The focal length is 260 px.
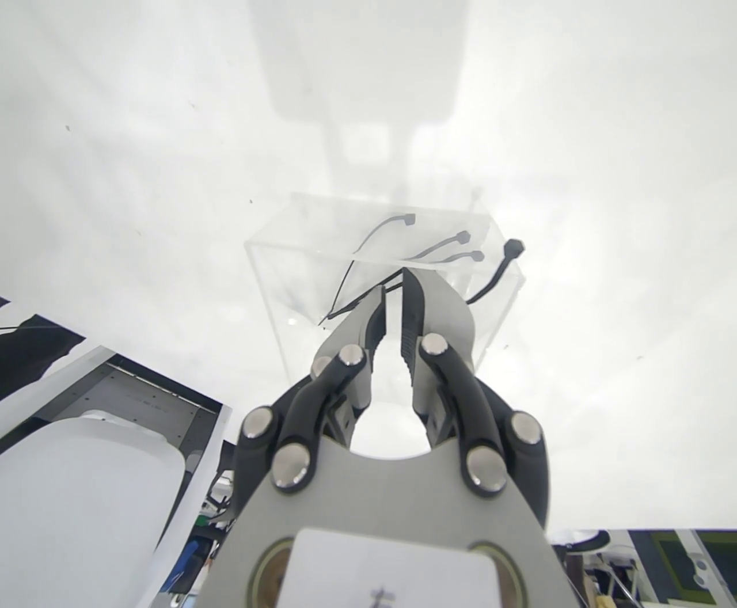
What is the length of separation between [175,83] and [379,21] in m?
0.080

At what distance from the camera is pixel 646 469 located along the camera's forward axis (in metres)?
0.224

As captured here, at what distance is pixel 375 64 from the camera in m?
0.085

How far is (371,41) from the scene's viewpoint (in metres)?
0.082

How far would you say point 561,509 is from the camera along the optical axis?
0.313m

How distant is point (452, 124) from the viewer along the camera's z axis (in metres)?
0.092

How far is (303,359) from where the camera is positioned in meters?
0.201

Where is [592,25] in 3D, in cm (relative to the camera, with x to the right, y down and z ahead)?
(5.7, -7.3, 7.2)

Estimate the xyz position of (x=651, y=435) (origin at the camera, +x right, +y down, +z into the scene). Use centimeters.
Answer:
(19.6, 11.3, 19.2)

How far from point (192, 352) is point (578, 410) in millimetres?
305

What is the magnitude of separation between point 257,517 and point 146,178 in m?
0.150

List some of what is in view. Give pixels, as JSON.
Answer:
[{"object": "clear plastic box", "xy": [277, 270]}]

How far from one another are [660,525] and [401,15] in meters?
0.534

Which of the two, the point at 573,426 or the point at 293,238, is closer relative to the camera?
the point at 293,238

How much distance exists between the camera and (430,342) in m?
0.084

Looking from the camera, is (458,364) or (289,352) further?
(289,352)

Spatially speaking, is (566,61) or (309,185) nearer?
(566,61)

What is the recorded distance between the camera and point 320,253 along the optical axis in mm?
131
